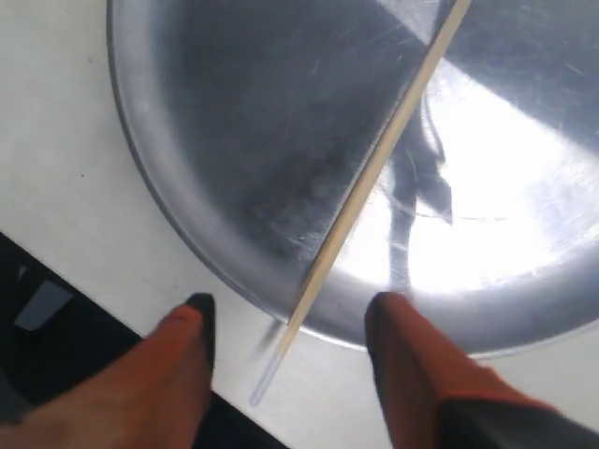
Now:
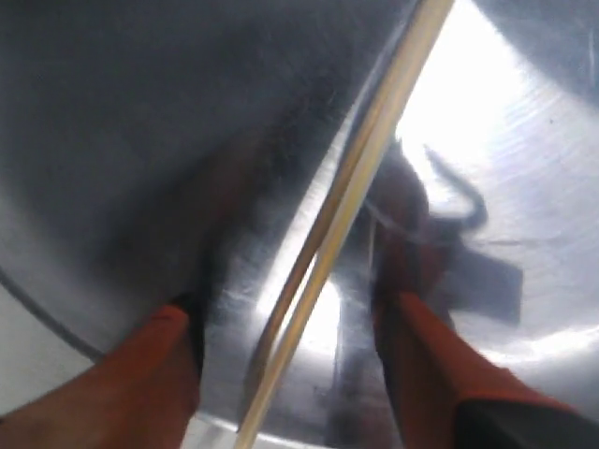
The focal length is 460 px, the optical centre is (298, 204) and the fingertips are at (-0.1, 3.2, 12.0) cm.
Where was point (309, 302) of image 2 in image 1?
[336, 245]
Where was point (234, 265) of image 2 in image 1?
[295, 221]
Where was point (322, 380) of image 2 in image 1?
[343, 300]
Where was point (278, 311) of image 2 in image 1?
[321, 252]
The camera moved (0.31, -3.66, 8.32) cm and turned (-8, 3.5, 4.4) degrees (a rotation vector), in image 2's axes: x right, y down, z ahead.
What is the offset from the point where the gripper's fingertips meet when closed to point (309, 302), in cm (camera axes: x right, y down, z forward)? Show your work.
Match in image 1: (336, 245)
Lens distortion: small
Without the rotation = (336, 245) rotated by (8, -3.5, -4.4) degrees = (308, 179)
Shift in y = 179 - 302 = -123 px
Pixels from centre = 179 - 204 = -25 px
Depth = (focal length * move down - pixels from centre * move ahead) / shift = (460 * (-3.66) - (-25) * 8.32) / (-123) = (-1683.6 - (-208)) / (-123) = -1475.6 / (-123) = 12.0 cm
Right of the camera = (x - centre x) * depth / focal length = (309 - 298) * 12.0 / 460 = 0.3 cm
Down from the camera = (y - centre y) * depth / focal length = (302 - 204) * 12.0 / 460 = 2.6 cm
Offset = (right, down, depth) - fingertips = (0.3, 2.6, 12.0) - (-0.1, 3.2, 12.0) = (0.4, -0.6, 0.0) cm
Would closing now pinch that exact spot? yes
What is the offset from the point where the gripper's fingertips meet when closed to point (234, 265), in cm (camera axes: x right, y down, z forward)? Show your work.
Match in image 1: (295, 221)
Lens distortion: small
Without the rotation = (295, 221) rotated by (8, -3.5, -4.4) degrees = (266, 158)
Shift in y = 158 - 265 = -107 px
Pixels from centre = 158 - 204 = -46 px
Depth = (focal length * move down - pixels from centre * move ahead) / shift = (460 * (-3.66) - (-46) * 8.32) / (-107) = (-1683.6 - (-382.72)) / (-107) = -1300.88 / (-107) = 12.2 cm
Right of the camera = (x - centre x) * depth / focal length = (234 - 298) * 12.2 / 460 = -1.7 cm
Down from the camera = (y - centre y) * depth / focal length = (265 - 204) * 12.2 / 460 = 1.6 cm
Offset = (right, down, depth) - fingertips = (-1.7, 1.6, 12.2) - (-0.1, 3.2, 12.0) = (-1.6, -1.6, 0.2) cm
Would closing now pinch that exact spot? maybe
